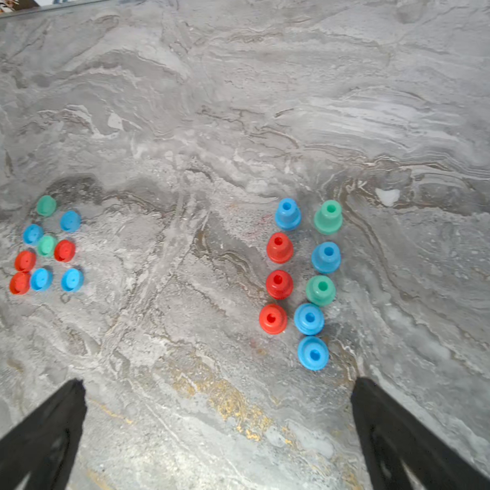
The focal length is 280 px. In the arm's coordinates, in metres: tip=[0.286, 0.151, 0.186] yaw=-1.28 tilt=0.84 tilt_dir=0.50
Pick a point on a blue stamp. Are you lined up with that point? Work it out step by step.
Blue stamp: at (312, 353)
Where the gripper would land if it went straight down: (265, 365)
Error right in the picture ≈ 0.042 m
Error up in the picture ≈ 0.010 m
Picture right, in the arm's axes = (cos(yaw), sin(yaw)) = (cos(-1.28), sin(-1.28)) = (0.287, -0.958)
Picture up, in the arm's axes = (-sin(yaw), cos(yaw)) = (0.958, 0.287)
Move = error right × picture right + error up × picture up = 0.042 × (0.287, -0.958) + 0.010 × (0.958, 0.287) = (0.022, -0.037) m
Goal = tip + move = (0.286, 0.151) + (0.022, -0.037) = (0.308, 0.114) m
Length of the move = √(0.022² + (-0.037)²) = 0.043 m
Lined up (within 0.02 m)? 0.043 ≥ 0.02, so no
